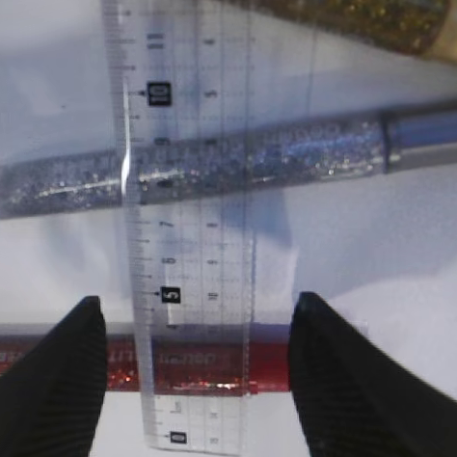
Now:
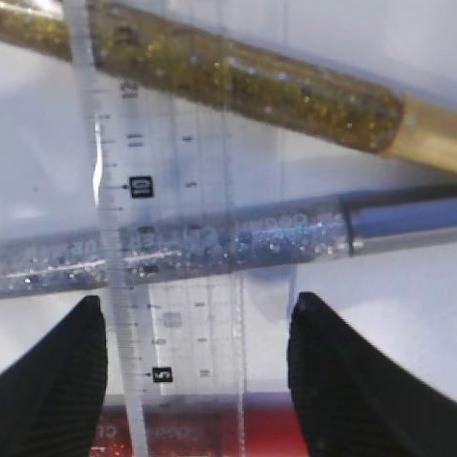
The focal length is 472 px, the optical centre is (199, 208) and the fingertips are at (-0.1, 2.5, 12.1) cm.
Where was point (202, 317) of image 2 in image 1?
[214, 238]
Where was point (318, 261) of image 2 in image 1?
[348, 178]
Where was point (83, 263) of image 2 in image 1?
[108, 179]
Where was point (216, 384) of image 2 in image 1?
[223, 308]
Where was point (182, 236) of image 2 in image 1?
[199, 151]
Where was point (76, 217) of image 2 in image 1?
[102, 133]
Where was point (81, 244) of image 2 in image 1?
[107, 159]
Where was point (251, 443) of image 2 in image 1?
[254, 371]
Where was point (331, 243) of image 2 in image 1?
[365, 155]
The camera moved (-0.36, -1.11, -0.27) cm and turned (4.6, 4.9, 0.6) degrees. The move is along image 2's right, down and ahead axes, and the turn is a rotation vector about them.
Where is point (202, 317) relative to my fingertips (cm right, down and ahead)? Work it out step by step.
In image 1: (214, 238)
Lens distortion: small
Without the rotation = (214, 238) rotated by (-4.6, -4.9, -0.6) degrees = (174, 276)
Disparity in y = 276 - 317 = -41 px
Pixels from centre = 276 - 208 = 68 px
Depth = (focal length · move down - pixels from centre · move ahead) / disparity = (472 · (-1.11) - 68 · (-0.27)) / (-41) = (-523.92 - (-18.36)) / (-41) = -505.56 / (-41) = 12.3 cm
Right of the camera = (x - centre x) · depth / focal length = (202 - 199) · 12.3 / 472 = 0.1 cm
Down from the camera = (y - centre y) · depth / focal length = (317 - 208) · 12.3 / 472 = 2.8 cm
From the fingertips = (right, down, depth) - fingertips = (0.1, 2.8, 12.3) - (-0.1, 2.5, 12.1) = (0.2, 0.3, 0.2) cm
Between the fingers? yes
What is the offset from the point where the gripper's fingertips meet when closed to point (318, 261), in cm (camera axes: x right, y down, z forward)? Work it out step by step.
In image 1: (348, 178)
Lens distortion: small
Without the rotation = (348, 178) rotated by (-4.6, -4.9, -0.6) degrees = (304, 215)
Disparity in y = 215 - 261 = -46 px
Pixels from centre = 215 - 208 = 7 px
Depth = (focal length · move down - pixels from centre · move ahead) / disparity = (472 · (-1.11) - 7 · (-0.27)) / (-46) = (-523.92 - (-1.89)) / (-46) = -522.03 / (-46) = 11.3 cm
Right of the camera = (x - centre x) · depth / focal length = (318 - 199) · 11.3 / 472 = 2.8 cm
Down from the camera = (y - centre y) · depth / focal length = (261 - 208) · 11.3 / 472 = 1.3 cm
From the fingertips = (right, down, depth) - fingertips = (2.8, 1.3, 11.3) - (-0.1, 2.5, 12.1) = (2.9, -1.2, -0.8) cm
Between the fingers? maybe
